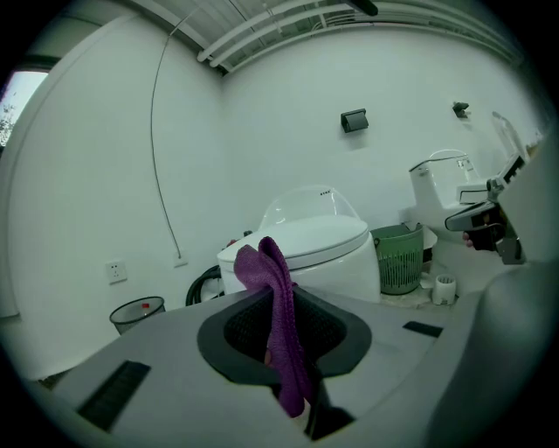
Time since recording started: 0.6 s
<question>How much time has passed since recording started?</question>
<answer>0.6 seconds</answer>
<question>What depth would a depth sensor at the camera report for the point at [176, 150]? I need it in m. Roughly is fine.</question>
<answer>Close to 0.68 m.</answer>
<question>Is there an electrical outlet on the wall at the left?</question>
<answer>Yes, there is.</answer>
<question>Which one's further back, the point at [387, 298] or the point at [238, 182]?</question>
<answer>The point at [238, 182] lies farther out.</answer>
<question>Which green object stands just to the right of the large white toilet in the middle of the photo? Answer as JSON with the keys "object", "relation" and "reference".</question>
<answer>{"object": "green basket", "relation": "next to", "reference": "white toilet"}</answer>
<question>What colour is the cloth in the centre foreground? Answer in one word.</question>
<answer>Purple</answer>
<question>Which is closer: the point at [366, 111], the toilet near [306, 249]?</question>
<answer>The toilet near [306, 249] is closest.</answer>
